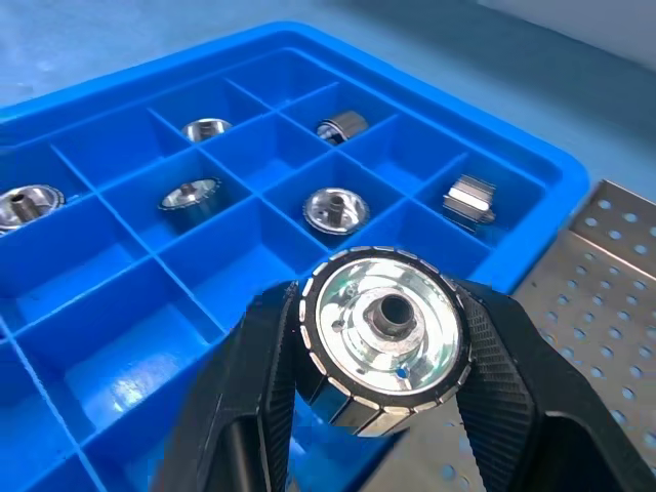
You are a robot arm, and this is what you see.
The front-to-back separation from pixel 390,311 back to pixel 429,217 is 11 cm.
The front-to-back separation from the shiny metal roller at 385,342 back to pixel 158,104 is 16 cm.
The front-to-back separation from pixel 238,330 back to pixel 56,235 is 11 cm.
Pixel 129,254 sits 21 cm from the camera.
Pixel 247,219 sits 21 cm from the camera.
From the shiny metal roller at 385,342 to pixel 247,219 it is 14 cm.
